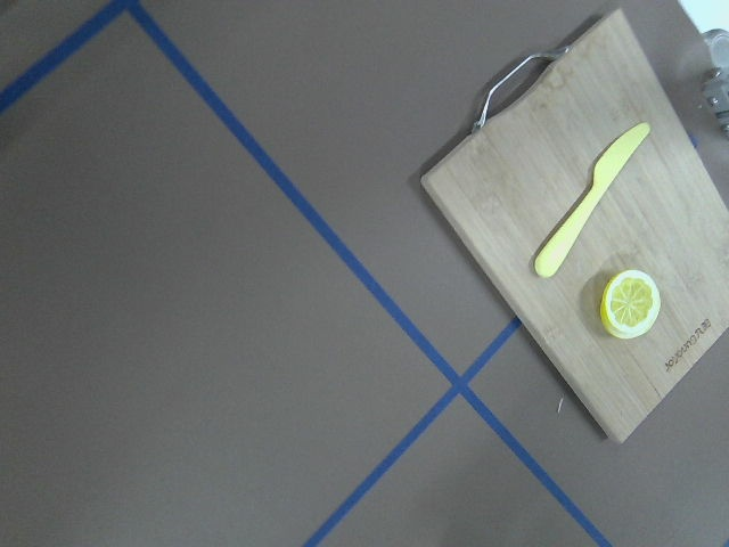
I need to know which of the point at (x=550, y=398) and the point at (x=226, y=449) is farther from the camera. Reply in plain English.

Measured from the camera, the farther of the point at (x=550, y=398) and the point at (x=226, y=449) is the point at (x=550, y=398).

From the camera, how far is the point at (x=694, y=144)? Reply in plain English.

The camera's distance to the point at (x=694, y=144) comes out to 0.528m.

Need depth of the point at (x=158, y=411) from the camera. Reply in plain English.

The depth of the point at (x=158, y=411) is 0.409m.

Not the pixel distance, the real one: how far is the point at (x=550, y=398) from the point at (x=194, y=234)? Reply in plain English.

The distance separating the point at (x=550, y=398) and the point at (x=194, y=234) is roughly 0.360m.

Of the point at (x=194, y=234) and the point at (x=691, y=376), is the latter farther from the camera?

Yes

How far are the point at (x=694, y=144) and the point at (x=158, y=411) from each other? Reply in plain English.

The estimated distance from the point at (x=158, y=411) to the point at (x=694, y=144) is 0.556m.

